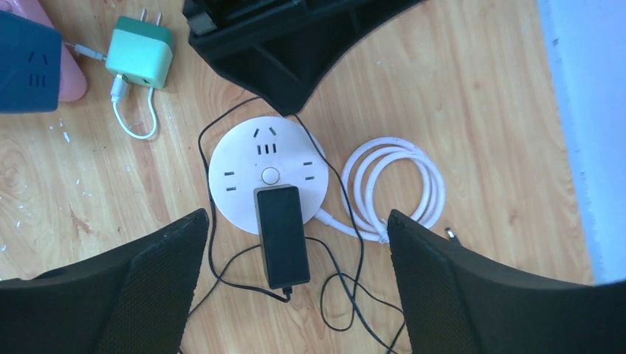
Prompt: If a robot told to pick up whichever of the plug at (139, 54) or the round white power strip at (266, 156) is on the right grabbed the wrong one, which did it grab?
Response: The plug.

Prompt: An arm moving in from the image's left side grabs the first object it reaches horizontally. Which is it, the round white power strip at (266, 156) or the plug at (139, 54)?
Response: The plug.

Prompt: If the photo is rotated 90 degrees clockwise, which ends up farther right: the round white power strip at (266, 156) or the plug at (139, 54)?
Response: The plug.

